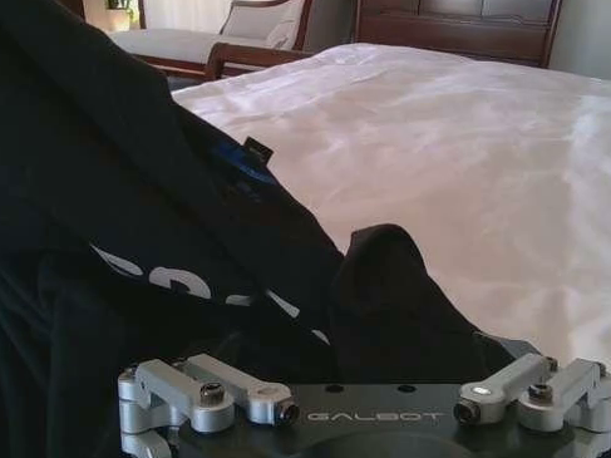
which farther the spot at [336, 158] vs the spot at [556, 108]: the spot at [556, 108]
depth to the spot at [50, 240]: 266mm
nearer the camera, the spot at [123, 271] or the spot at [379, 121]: the spot at [123, 271]
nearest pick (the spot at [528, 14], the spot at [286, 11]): the spot at [528, 14]
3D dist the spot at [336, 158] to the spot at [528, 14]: 2496mm
